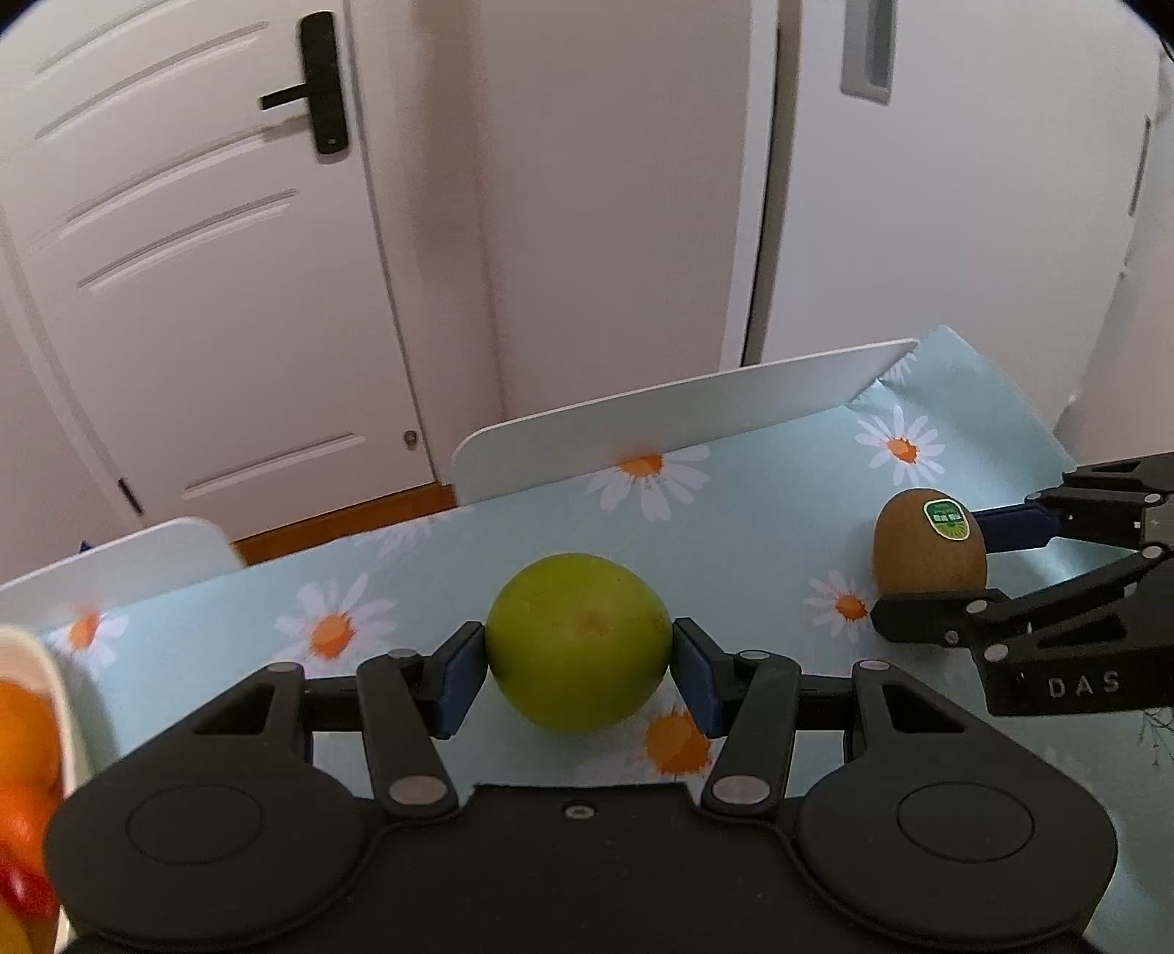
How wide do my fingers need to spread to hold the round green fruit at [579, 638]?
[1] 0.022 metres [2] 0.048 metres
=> [2]
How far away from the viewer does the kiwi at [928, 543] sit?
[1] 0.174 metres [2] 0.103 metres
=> [1]
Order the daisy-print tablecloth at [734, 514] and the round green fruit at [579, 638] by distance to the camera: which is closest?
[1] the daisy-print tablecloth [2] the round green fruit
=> [2]
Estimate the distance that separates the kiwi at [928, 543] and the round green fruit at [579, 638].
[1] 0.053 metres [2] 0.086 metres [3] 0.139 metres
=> [3]
